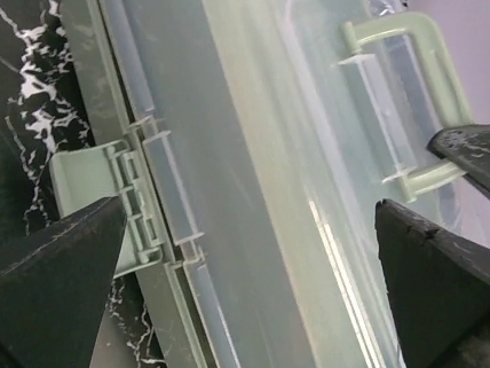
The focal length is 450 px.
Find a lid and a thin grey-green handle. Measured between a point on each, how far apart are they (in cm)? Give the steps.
Lid: pixel (282, 122), depth ≈ 24.7 cm
Thin grey-green handle: pixel (450, 102), depth ≈ 29.6 cm
Difference across the image ≈ 11.7 cm
Depth difference = 29.6 − 24.7 = 4.9 cm
Total distance = √(difference across the image² + depth difference²) = √(11.7² + 4.9²) = 12.7 cm
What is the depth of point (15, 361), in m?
0.083
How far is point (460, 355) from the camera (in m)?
0.088
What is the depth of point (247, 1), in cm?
25.2
